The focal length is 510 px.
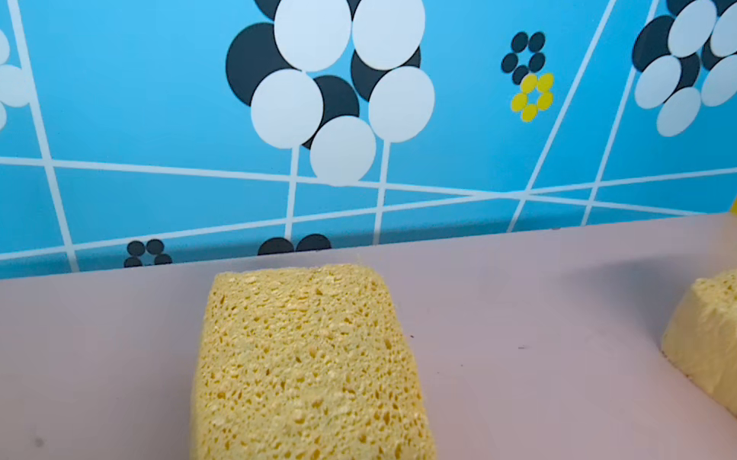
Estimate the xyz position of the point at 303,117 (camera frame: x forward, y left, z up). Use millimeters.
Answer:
(423, 54, 84)

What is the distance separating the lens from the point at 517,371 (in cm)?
22.8

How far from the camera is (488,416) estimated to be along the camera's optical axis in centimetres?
20.4

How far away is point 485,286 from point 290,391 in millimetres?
159

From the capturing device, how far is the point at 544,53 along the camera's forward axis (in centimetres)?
47.9

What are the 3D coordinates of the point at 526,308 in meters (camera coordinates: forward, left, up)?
(0.269, -0.077, -0.038)

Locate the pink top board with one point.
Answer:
(11,416)

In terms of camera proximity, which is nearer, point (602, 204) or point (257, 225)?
point (257, 225)

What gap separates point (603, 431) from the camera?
0.207 metres

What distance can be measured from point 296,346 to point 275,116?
284 millimetres

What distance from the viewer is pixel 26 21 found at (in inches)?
12.59

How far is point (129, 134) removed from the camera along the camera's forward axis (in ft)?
1.238

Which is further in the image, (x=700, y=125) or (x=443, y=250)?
(x=700, y=125)

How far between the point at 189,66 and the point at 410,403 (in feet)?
1.015

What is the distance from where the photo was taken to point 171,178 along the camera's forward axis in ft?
1.330

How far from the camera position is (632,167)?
581 mm

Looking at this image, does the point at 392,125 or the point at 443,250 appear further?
the point at 392,125

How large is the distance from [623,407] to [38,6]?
15.31 inches
